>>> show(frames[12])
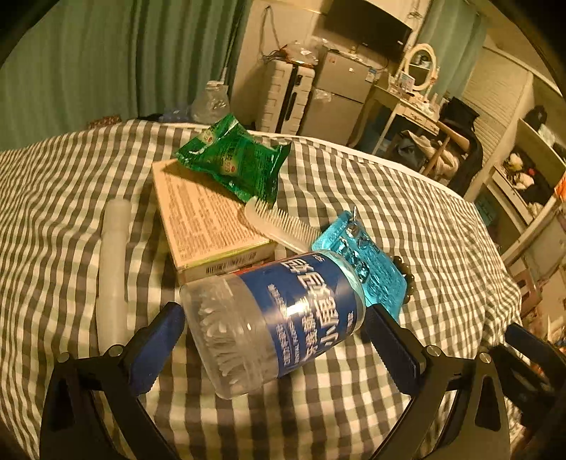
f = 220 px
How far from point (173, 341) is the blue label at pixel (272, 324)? 4.9 cm or so.
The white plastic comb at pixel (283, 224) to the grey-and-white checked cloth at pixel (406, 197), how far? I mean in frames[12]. Around 19.7 cm.
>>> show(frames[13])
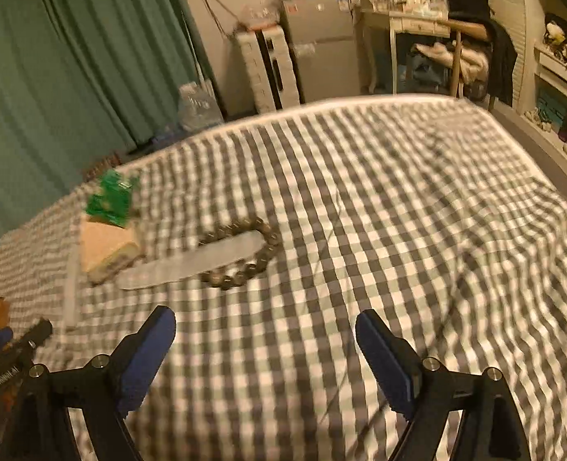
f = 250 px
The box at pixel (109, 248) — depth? Roughly 23.0 cm from the viewpoint.
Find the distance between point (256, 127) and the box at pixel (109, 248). approx 24.2 cm
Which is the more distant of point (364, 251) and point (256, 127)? Point (256, 127) is further.
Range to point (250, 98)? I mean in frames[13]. Its depth is about 171.5 cm.
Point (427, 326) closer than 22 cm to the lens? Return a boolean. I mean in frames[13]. true
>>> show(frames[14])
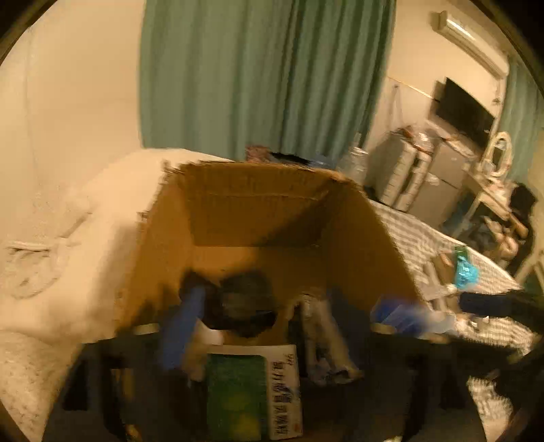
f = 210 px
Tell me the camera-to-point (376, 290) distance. 18.5 cm, roughly.
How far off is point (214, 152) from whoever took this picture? 107.8 cm or so.
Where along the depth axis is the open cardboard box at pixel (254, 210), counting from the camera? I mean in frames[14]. That's 27.5 cm.
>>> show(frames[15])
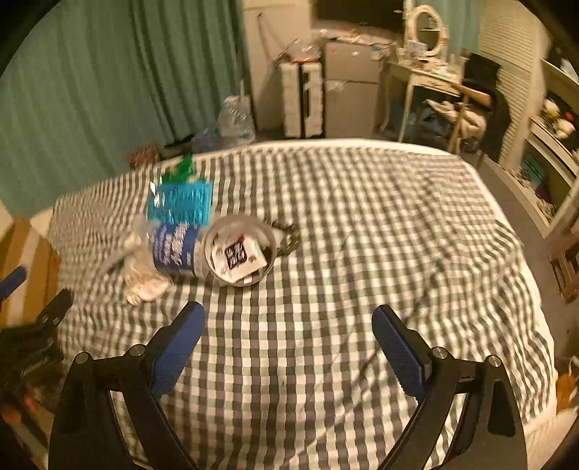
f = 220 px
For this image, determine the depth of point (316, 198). 31.7 cm, roughly.
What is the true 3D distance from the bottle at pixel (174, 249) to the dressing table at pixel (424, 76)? It comes to 181.9 cm.
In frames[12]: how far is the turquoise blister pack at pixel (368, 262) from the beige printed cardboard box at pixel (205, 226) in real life I get 13.1 cm.
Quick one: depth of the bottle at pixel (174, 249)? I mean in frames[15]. The camera is 21.7 cm from the bottle at pixel (174, 249).
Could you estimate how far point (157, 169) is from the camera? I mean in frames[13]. 32.1 cm from the camera.
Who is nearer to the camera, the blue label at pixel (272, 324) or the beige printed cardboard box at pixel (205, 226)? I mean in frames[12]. I'd say the blue label.
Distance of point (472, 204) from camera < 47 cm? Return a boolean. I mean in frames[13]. true
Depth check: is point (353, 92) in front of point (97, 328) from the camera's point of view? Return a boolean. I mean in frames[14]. false
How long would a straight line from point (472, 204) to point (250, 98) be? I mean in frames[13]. It's about 184.5 cm.
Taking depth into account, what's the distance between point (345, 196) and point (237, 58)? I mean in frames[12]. Best guess: 169.2 cm.
